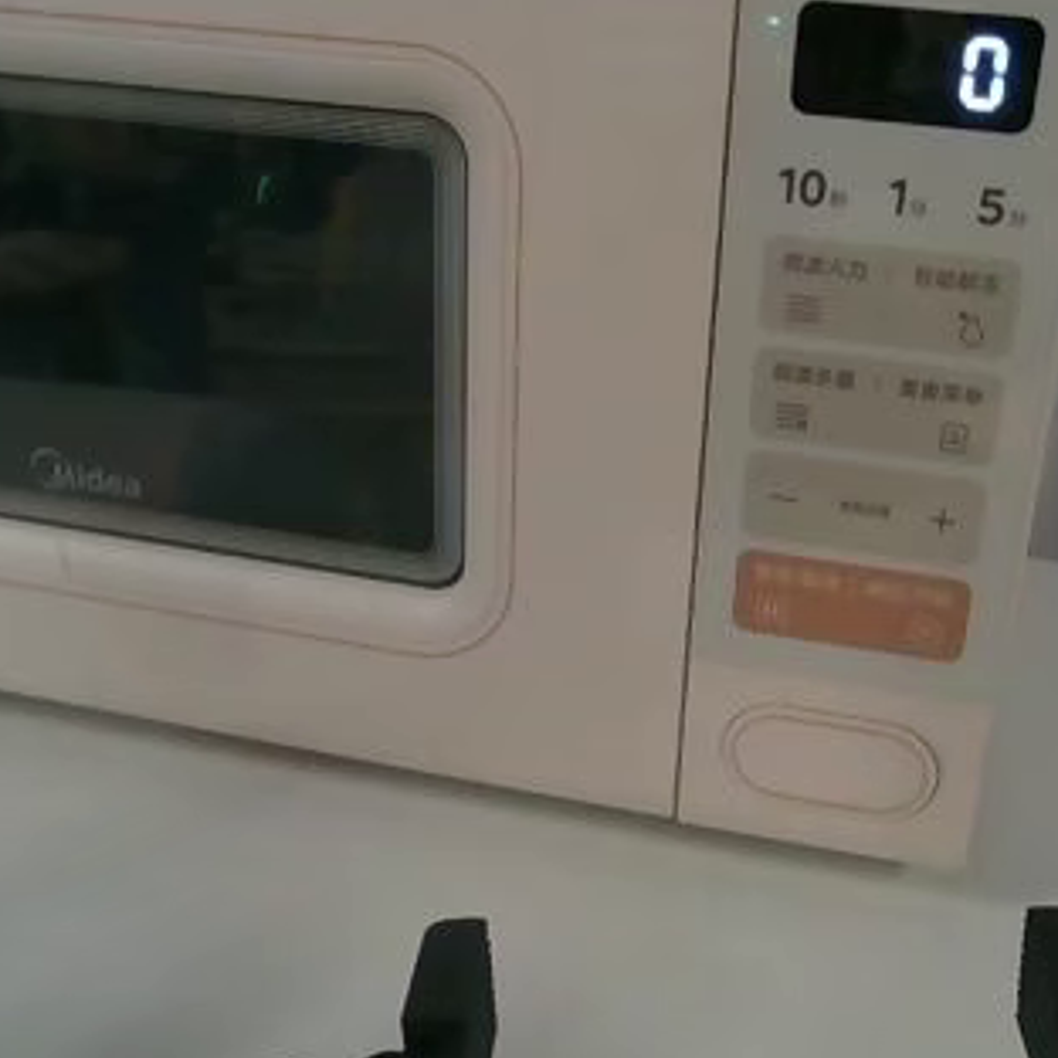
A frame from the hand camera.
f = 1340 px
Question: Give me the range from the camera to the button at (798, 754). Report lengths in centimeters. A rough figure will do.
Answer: About 35 centimeters.

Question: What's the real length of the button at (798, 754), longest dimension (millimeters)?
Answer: About 57 millimeters.

